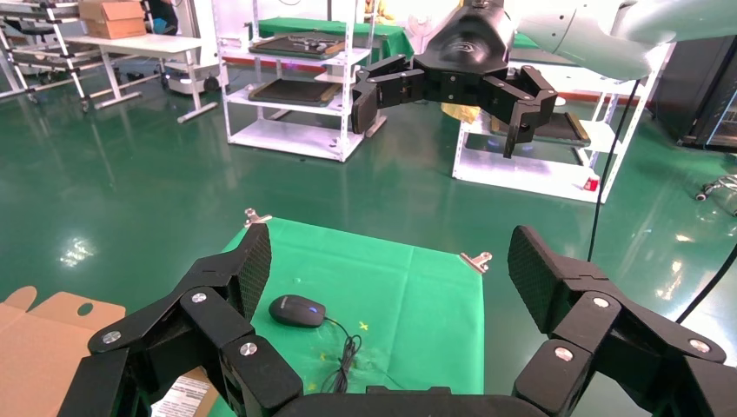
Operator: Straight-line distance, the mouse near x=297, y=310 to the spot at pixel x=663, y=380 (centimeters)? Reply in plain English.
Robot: The spot at pixel x=663, y=380 lies at a distance from the mouse near x=297, y=310 of about 66.1 centimeters.
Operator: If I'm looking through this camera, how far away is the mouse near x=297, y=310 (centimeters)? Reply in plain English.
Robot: Seen from the camera, the mouse near x=297, y=310 lies at a depth of 70.6 centimeters.
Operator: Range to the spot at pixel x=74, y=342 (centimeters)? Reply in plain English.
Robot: The distance between the lens and the spot at pixel x=74, y=342 is 64.4 centimeters.
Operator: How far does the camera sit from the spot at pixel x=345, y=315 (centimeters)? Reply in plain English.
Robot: Measured from the camera, the spot at pixel x=345, y=315 is 74.1 centimeters away.
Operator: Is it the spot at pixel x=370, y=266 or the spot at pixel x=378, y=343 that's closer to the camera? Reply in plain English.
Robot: Between the spot at pixel x=378, y=343 and the spot at pixel x=370, y=266, the nearer to the camera turns out to be the spot at pixel x=378, y=343.
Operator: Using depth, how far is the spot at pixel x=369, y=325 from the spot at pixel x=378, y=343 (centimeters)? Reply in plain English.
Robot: In the real scene, the spot at pixel x=369, y=325 and the spot at pixel x=378, y=343 are separated by 4.5 centimeters, point to point.
